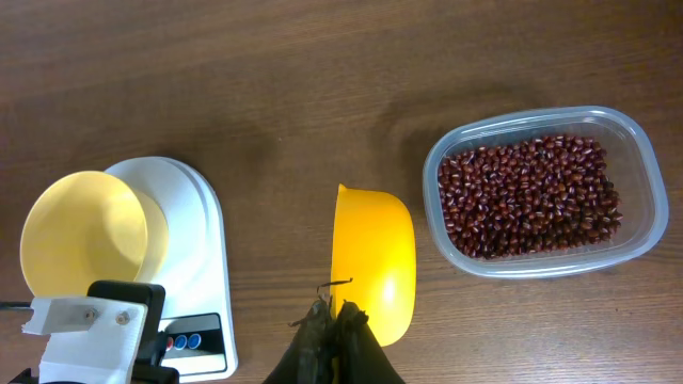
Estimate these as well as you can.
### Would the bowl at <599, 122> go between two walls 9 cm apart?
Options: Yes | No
No

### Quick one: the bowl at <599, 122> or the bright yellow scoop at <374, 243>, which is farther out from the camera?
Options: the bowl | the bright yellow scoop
the bowl

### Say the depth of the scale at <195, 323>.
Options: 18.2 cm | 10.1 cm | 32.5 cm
32.5 cm

